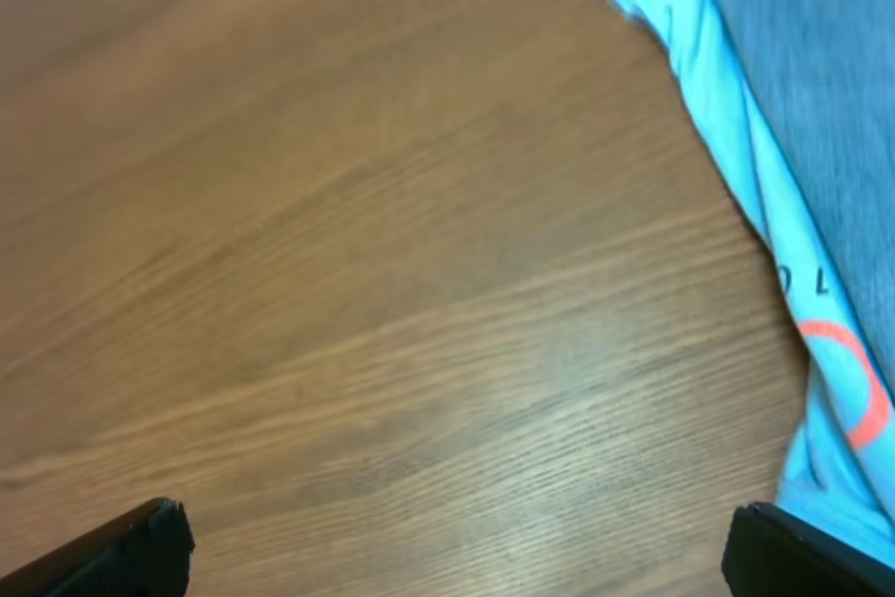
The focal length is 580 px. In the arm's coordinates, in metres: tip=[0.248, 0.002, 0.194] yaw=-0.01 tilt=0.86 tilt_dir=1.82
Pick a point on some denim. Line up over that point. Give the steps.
Denim: pixel (894, 81)
Spot straight below the gripper: (581, 553)
Gap right in the picture ≈ 0.167 m
Gap up in the picture ≈ 0.209 m
Picture right, in the arm's axes = (cos(yaw), sin(yaw)) = (cos(-0.01), sin(-0.01)) = (1.000, -0.010)
Picture up, in the arm's axes = (-sin(yaw), cos(yaw)) = (0.010, 1.000)
Move = gap right × picture right + gap up × picture up = 0.167 × (1.000, -0.010) + 0.209 × (0.010, 1.000) = (0.169, 0.207) m
New position = tip + move = (0.248, 0.002) + (0.169, 0.207) = (0.417, 0.209) m
Distance to move = √(0.169² + 0.207²) = 0.267 m
Lined up before the move (within 0.02 m)? 0.267 ≥ 0.02, so no
